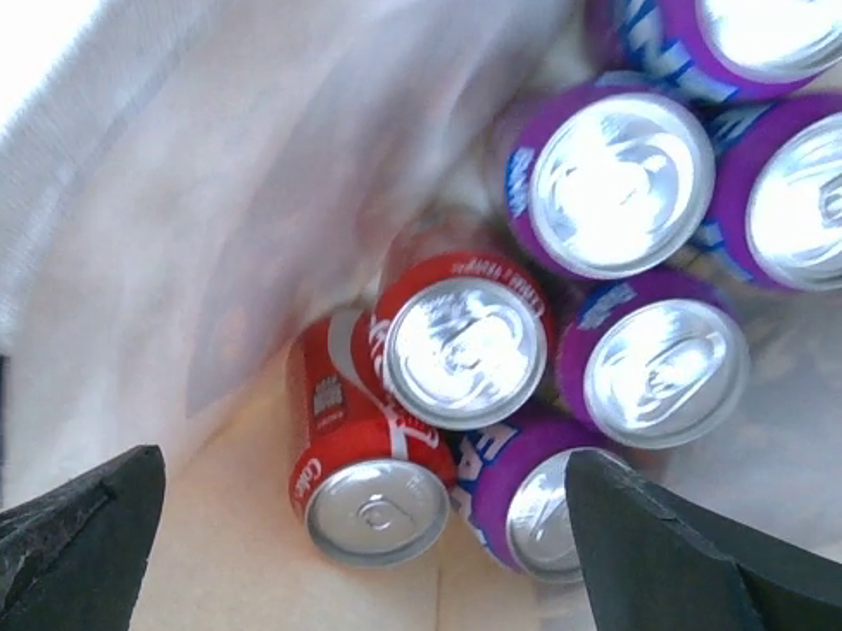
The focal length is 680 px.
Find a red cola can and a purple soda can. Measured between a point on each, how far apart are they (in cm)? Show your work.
Red cola can: pixel (458, 330), depth ≈ 22.5 cm
Purple soda can: pixel (822, 200), depth ≈ 20.6 cm
Gap in the image plane ≈ 11.7 cm
Depth gap = 22.5 - 20.6 = 1.9 cm
Straight-line distance = sqrt(gap in the image plane^2 + depth gap^2) = sqrt(11.7^2 + 1.9^2) = 11.9 cm
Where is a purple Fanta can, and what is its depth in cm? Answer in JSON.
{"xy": [734, 26], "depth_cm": 19.1}
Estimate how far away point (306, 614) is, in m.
0.233
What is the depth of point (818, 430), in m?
0.227
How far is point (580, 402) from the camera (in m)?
0.239
